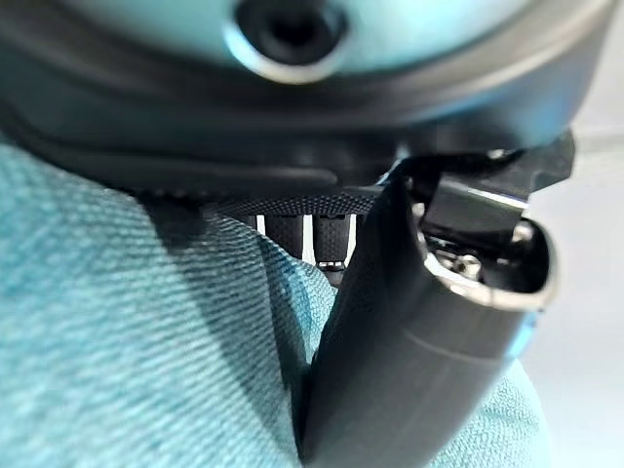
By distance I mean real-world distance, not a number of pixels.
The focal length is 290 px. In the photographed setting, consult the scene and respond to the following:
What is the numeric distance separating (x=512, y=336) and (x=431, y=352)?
16 mm

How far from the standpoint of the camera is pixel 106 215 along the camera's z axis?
0.05m

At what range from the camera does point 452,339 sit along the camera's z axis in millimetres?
59

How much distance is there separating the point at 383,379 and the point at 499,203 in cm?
4.7

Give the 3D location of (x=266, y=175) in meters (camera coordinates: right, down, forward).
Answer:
(-0.013, -0.015, 0.062)

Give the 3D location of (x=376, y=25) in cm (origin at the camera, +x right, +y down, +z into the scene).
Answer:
(0.7, -3.1, 4.2)

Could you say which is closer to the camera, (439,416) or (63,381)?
(63,381)

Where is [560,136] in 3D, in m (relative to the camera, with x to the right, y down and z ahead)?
(0.052, -0.024, 0.065)

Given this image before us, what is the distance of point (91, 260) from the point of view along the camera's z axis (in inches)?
1.90

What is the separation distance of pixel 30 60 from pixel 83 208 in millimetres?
22

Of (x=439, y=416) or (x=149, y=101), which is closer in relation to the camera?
(x=149, y=101)

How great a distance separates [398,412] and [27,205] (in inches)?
3.17

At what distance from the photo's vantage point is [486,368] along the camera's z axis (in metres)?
0.06

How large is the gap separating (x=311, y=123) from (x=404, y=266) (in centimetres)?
3.3

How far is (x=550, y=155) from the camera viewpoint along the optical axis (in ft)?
0.22

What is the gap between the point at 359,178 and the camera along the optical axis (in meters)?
0.07

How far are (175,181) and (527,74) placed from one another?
66mm

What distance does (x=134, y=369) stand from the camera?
0.05 m

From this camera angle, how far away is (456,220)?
0.218ft

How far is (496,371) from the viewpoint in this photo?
0.205 ft

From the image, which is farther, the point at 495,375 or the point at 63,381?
the point at 495,375
